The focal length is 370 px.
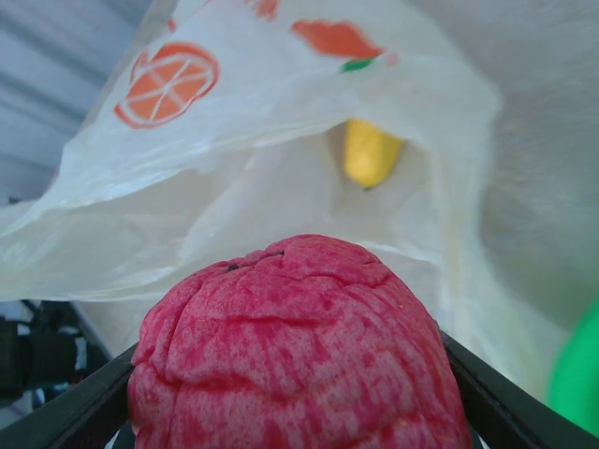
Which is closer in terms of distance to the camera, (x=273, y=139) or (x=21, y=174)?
(x=273, y=139)

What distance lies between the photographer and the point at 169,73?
0.608 ft

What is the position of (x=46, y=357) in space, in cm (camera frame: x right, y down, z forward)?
(-27.4, 14.8, 39.9)

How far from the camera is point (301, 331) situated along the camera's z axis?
6.4cm

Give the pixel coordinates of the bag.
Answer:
(234, 103)

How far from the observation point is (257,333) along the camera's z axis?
0.212 ft

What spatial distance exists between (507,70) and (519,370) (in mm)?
231

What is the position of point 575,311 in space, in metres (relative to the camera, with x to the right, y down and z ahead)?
(0.188, 0.061, 0.247)

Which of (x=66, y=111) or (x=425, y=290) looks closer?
(x=425, y=290)

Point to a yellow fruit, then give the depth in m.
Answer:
[370,152], 0.297 m

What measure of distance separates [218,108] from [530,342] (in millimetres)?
256

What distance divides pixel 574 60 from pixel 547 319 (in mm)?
194

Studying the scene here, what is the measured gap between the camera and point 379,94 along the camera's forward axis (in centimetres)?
19.3

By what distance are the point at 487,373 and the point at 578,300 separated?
23.6 centimetres

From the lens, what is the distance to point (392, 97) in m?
0.195

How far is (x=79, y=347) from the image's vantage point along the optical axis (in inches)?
17.17

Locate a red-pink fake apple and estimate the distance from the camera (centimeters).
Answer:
(299,355), 6.1 centimeters

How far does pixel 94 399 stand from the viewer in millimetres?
62

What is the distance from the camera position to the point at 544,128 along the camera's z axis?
0.276 metres

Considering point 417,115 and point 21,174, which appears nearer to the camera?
point 417,115
